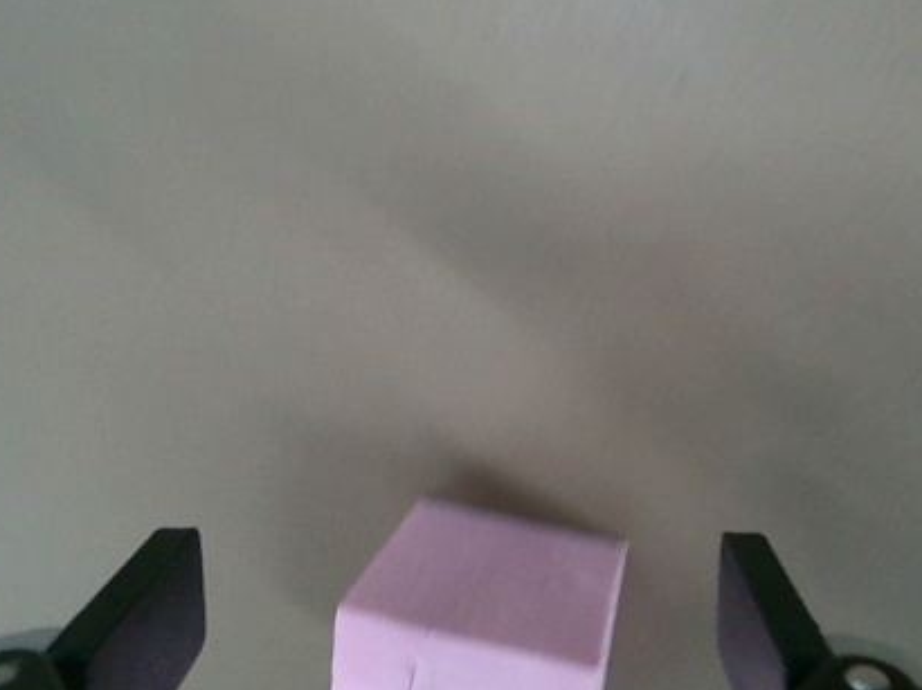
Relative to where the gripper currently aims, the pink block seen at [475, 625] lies 0.1 centimetres right and 3.1 centimetres down.
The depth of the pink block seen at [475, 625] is 20.9 centimetres.
